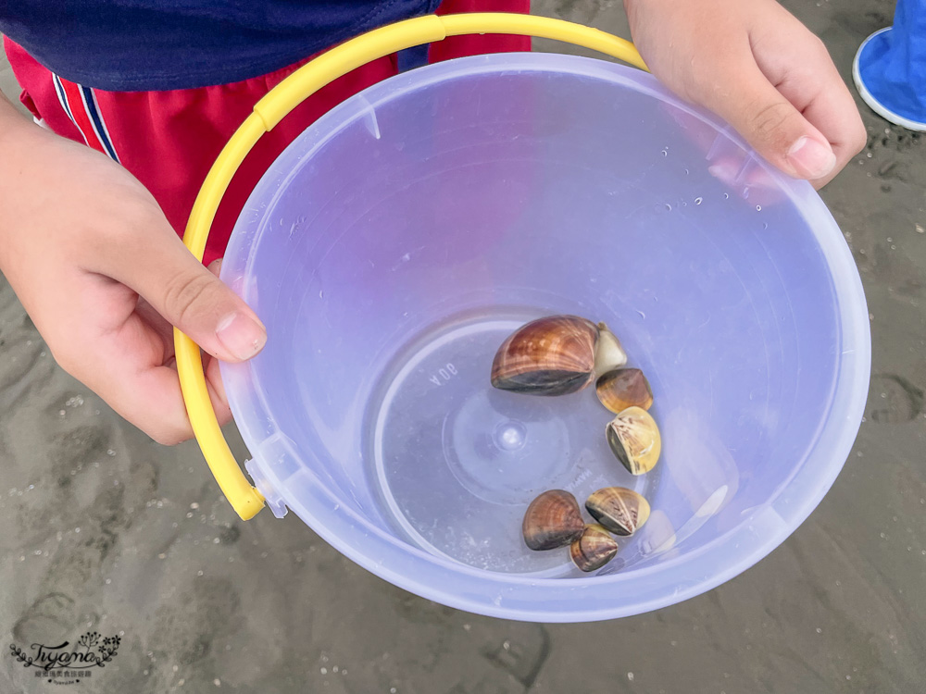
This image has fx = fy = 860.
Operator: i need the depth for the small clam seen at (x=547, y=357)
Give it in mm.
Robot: I'd estimate 312 mm.
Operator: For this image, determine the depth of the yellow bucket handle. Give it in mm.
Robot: I'd estimate 251 mm.
